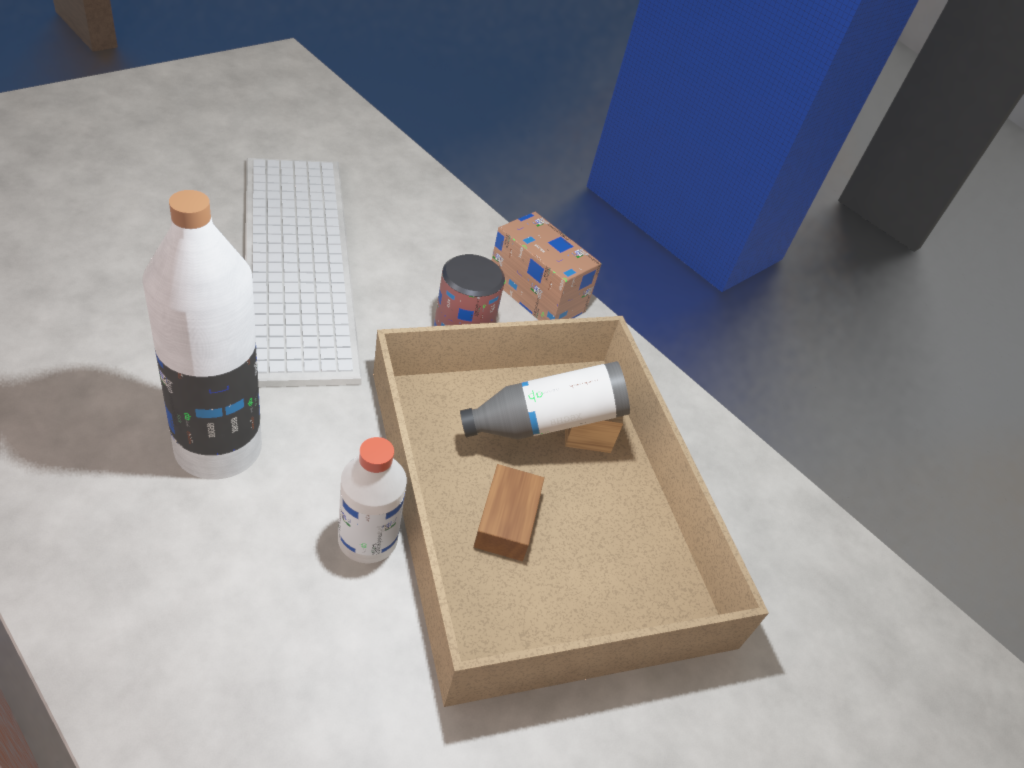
Question: What's the 3D distance the bottle at (205, 342) to the keyboard at (300, 274)?
A: 21.5 inches
B: 32.8 inches
C: 14.1 inches
Answer: C: 14.1 inches

Question: Give the depth of the keyboard at (300, 274) relative to the camera.
A: 71.9 inches
B: 14.2 inches
C: 41.9 inches
D: 24.4 inches
Answer: C: 41.9 inches

Question: Need the closer of the can at (469, 291) and the bottle at (205, 342) to the camera.
A: the bottle
B: the can
Answer: A: the bottle

Question: Pixel (364, 525) is how far from the camera?
A: 30.6 inches
B: 44.5 inches
Answer: A: 30.6 inches

Question: How far does pixel (866, 362) lie from the point of view of this shot?
A: 168.1 inches
B: 43.0 inches
C: 85.1 inches
Answer: C: 85.1 inches

Question: Pixel (827, 428) — depth?
A: 15.9 inches
B: 45.7 inches
C: 27.0 inches
D: 77.6 inches
Answer: D: 77.6 inches

Question: Depth of pixel (626, 501) from the viewer?
A: 52.6 inches
B: 25.5 inches
C: 36.6 inches
Answer: C: 36.6 inches

